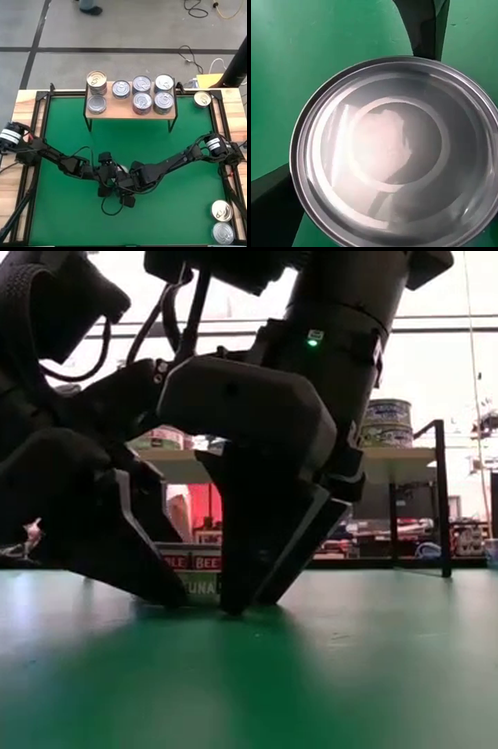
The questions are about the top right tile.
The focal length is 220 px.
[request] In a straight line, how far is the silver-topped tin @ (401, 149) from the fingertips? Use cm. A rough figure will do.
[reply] The silver-topped tin @ (401, 149) is 2 centimetres away.
